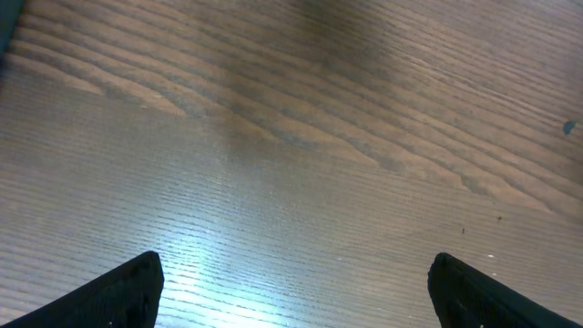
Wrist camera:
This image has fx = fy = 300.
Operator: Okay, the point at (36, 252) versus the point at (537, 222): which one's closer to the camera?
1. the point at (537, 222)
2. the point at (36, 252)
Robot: 2
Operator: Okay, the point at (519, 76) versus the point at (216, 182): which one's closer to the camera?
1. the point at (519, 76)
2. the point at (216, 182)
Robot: 2
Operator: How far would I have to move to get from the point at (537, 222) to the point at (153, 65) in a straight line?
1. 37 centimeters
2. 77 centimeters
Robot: 1
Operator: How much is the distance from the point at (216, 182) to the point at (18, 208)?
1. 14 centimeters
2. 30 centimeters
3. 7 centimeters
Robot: 1
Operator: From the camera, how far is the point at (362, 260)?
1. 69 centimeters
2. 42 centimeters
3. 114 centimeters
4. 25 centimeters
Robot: 4
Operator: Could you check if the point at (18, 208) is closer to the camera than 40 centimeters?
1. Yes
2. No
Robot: 1
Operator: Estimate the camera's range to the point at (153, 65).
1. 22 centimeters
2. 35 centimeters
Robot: 1
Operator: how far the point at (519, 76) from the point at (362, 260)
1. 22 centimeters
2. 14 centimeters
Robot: 1
